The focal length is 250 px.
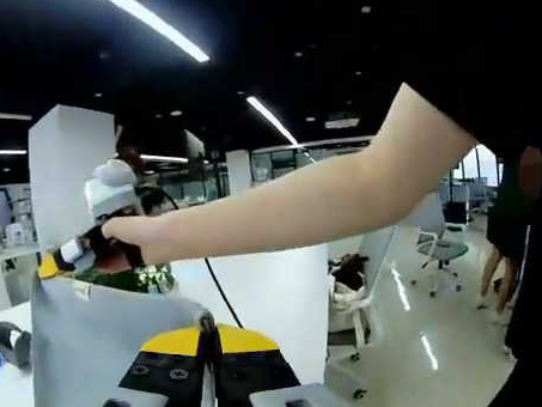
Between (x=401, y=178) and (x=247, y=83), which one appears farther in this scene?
(x=247, y=83)

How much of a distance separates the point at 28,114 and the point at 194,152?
3.177 meters

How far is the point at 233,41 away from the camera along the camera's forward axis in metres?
2.533

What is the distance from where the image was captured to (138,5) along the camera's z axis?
126.3 cm

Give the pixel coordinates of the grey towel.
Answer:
(102, 332)

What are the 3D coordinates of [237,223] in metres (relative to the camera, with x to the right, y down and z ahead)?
(-0.031, 0.019, 0.237)

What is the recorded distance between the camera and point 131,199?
27.7cm

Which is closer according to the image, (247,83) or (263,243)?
(263,243)

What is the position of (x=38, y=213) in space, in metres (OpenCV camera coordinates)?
(-3.279, 0.129, 2.494)

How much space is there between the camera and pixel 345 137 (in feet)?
20.511

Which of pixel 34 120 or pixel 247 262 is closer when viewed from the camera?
pixel 247 262

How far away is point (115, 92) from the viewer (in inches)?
114.34

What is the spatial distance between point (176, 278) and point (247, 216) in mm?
1013

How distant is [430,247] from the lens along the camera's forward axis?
2.179m

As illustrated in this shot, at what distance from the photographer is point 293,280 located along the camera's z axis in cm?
99.0

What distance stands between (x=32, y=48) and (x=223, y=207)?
9.957 ft

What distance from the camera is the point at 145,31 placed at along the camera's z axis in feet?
6.436

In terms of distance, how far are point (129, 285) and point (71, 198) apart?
2.872 m
